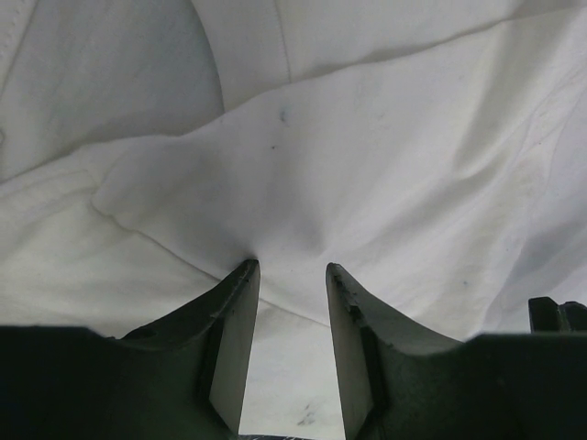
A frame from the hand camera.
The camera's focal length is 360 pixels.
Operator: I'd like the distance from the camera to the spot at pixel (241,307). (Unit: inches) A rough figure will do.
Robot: Roughly 4 inches.
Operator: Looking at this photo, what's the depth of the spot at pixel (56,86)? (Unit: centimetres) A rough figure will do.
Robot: Roughly 9 centimetres.
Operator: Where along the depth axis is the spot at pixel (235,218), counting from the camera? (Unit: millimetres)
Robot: Roughly 133 millimetres.
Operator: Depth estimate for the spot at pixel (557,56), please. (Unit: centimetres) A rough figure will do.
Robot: I'd say 15 centimetres.
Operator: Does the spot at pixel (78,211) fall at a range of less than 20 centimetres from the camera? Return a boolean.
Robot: true
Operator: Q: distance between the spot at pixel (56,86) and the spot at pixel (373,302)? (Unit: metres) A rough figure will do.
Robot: Best guess: 0.10 metres.
